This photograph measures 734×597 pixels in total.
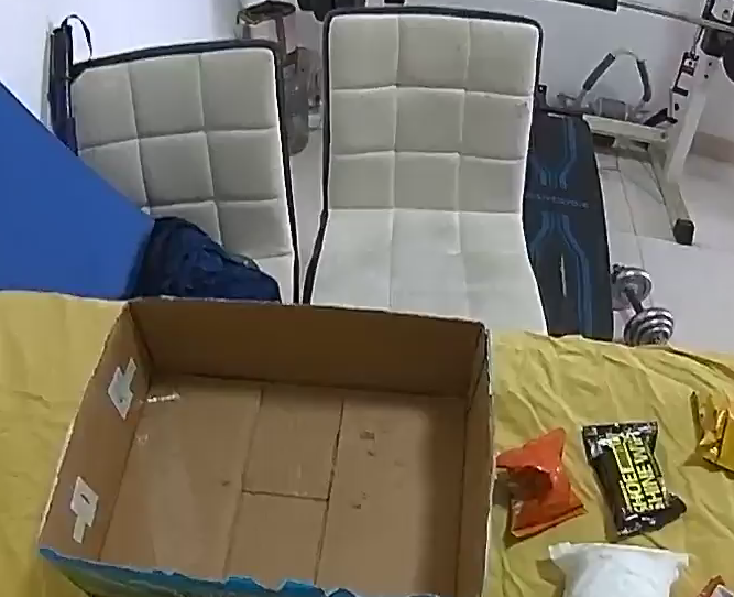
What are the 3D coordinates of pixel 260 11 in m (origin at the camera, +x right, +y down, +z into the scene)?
(-0.341, -0.947, 2.051)

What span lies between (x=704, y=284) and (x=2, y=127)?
6.154ft

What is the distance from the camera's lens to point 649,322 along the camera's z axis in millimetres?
1646

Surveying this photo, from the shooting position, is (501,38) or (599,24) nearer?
(501,38)

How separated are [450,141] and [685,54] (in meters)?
1.294

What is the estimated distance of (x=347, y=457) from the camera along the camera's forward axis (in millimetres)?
618

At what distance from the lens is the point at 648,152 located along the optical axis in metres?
2.400

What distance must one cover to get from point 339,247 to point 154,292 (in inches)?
14.66

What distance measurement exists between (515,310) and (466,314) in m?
0.091

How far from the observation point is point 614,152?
7.880 ft

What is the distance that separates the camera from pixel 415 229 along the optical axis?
4.454 feet

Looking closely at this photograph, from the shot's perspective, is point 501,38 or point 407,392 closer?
point 407,392

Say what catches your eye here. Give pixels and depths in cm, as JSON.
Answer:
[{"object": "cardboard box", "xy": [274, 464], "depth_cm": 61.4}]

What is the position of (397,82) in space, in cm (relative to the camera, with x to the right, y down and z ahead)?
(5.5, -41.5, 124.5)

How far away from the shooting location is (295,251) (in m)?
1.306

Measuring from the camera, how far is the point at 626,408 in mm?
671

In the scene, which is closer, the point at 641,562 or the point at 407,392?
the point at 641,562

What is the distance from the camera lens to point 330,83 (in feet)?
4.055
